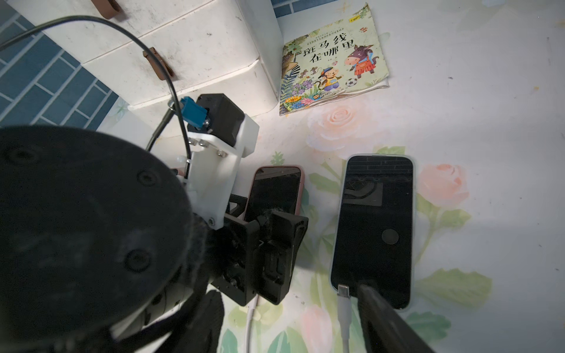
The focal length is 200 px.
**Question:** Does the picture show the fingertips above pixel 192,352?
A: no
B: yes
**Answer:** B

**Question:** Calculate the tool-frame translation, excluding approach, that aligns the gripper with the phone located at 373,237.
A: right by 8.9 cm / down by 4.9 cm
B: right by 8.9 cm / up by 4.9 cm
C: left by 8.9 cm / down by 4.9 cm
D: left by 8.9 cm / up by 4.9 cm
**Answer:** A

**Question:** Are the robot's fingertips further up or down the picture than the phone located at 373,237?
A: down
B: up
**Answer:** A

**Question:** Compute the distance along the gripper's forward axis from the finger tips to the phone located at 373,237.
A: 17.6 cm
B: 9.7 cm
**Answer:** B

